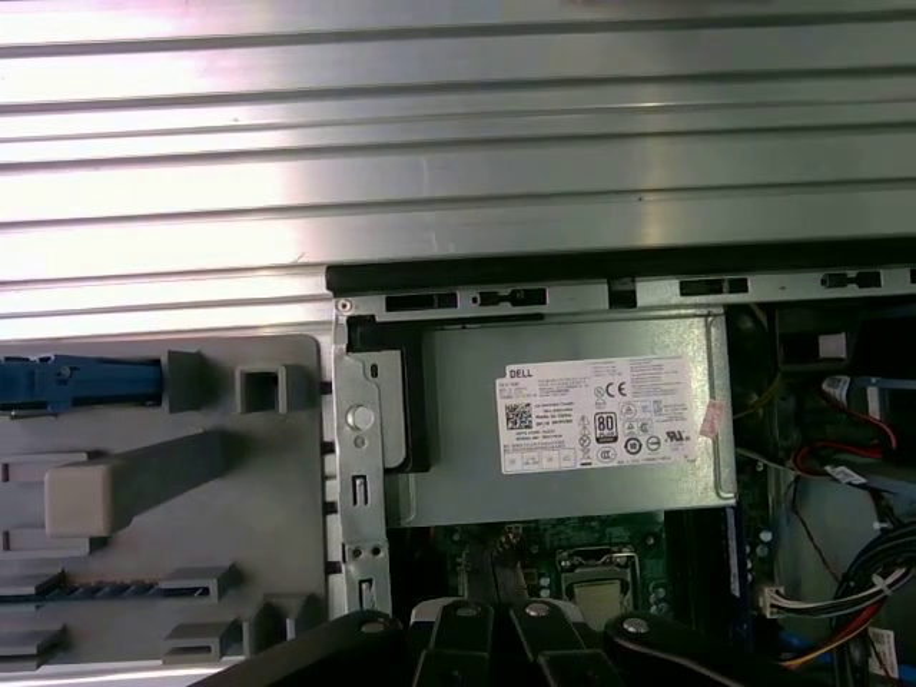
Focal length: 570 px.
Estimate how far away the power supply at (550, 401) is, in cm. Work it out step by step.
Real size ≈ 13.7 cm
Endpoints: (378, 413), (727, 389)
Size in the image = √((727 − 378)² + (413 − 389)²) = 350 px
Depth = focal length × real size / size in the image = 570 × 13.7 / 350 = 22.3 cm
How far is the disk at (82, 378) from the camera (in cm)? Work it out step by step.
Real size ≈ 2.3 cm
Endpoints: (82, 357), (82, 407)
Size in the image = 407 − 357 = 50 px
Depth = focal length × real size / size in the image = 570 × 2.3 / 50 = 26.2 cm
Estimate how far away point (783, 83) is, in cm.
38.9
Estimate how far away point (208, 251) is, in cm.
37.8
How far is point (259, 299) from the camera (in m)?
0.378
